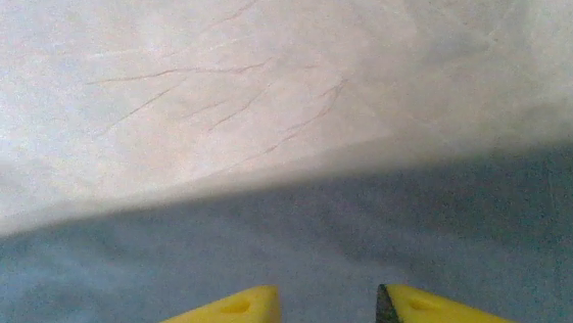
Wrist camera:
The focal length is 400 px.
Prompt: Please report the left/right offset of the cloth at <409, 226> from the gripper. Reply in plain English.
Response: Centering the tool tip on the cloth at <409, 226> calls for a sideways translation of 23 millimeters to the right.

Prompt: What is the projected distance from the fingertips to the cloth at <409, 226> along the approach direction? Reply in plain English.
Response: The forward offset of the cloth at <409, 226> from the gripper's fingertips along the tool axis is 27 millimeters.

